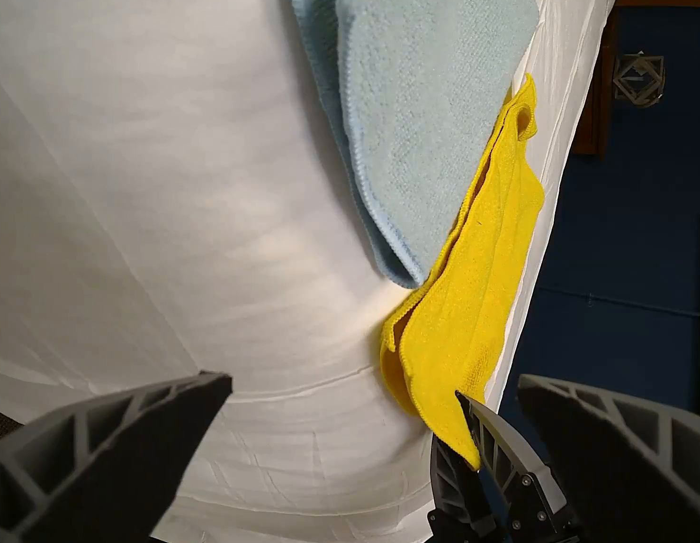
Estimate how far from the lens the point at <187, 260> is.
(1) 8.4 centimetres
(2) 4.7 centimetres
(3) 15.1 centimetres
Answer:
(3)
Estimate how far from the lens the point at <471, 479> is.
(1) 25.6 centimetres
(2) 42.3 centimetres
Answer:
(1)
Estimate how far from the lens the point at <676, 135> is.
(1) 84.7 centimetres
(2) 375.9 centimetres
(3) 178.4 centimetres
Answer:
(3)
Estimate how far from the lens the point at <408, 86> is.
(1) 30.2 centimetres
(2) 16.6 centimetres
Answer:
(2)
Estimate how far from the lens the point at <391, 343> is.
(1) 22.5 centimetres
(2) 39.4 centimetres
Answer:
(1)
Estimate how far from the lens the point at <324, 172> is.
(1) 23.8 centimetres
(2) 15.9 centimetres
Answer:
(2)
